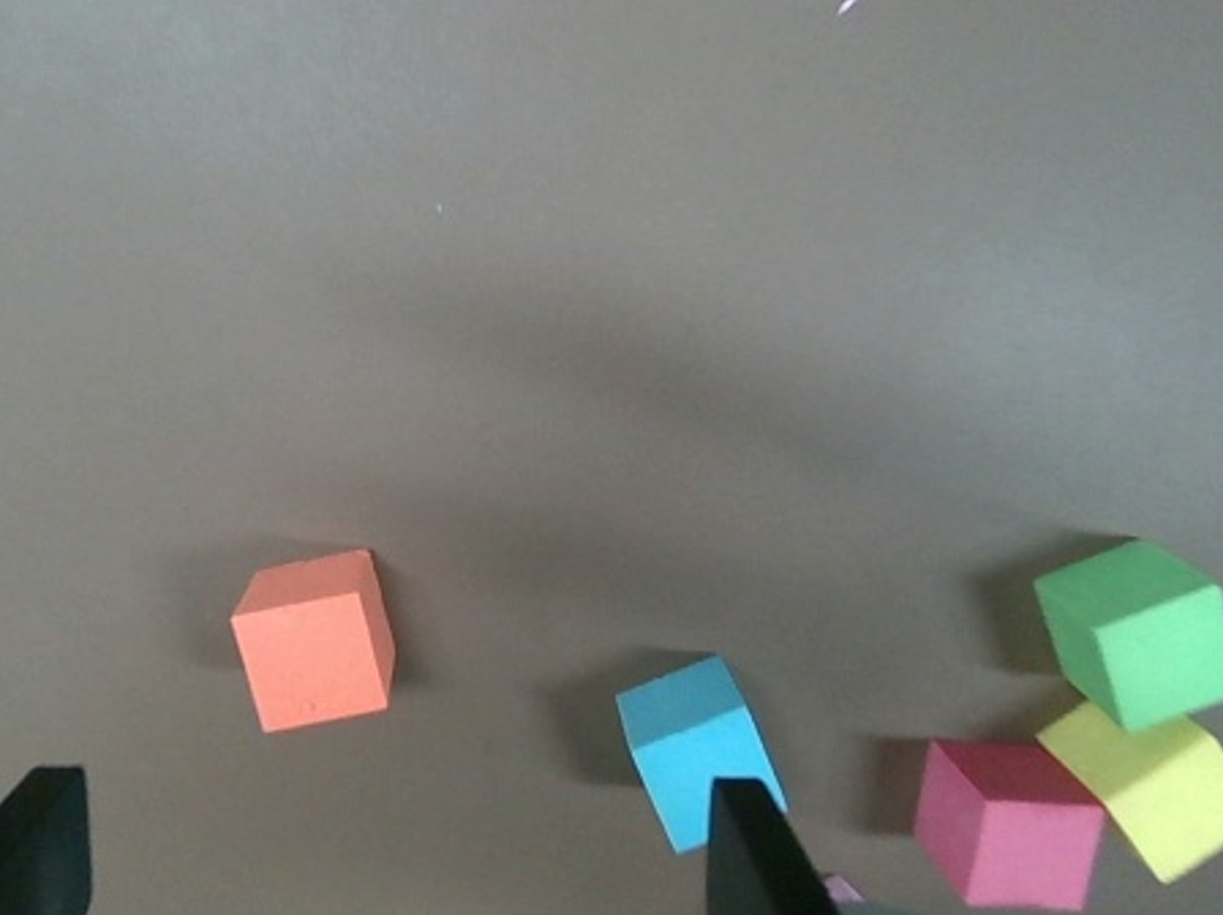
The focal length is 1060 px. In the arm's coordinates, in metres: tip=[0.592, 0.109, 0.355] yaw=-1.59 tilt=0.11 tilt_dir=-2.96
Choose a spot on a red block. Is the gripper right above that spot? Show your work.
Red block: at (309, 622)
Where the gripper would land: (427, 412)
Gap right in the picture ≈ -0.055 m
Gap up in the picture ≈ -0.085 m
Picture right, in the arm's axes = (cos(yaw), sin(yaw)) = (cos(-1.59), sin(-1.59)) = (-0.019, -1.000)
Picture up, in the arm's axes = (-sin(yaw), cos(yaw)) = (1.000, -0.019)
Move = gap right × picture right + gap up × picture up = -0.055 × (-0.019, -1.000) + (-0.085) × (1.000, -0.019) = (-0.084, 0.057) m
New position = tip + move = (0.592, 0.109) + (-0.084, 0.057) = (0.508, 0.166) m
Distance to move = √((-0.084)² + 0.057²) = 0.102 m
Lined up (within 0.02 m)? 0.102 ≥ 0.02, so no
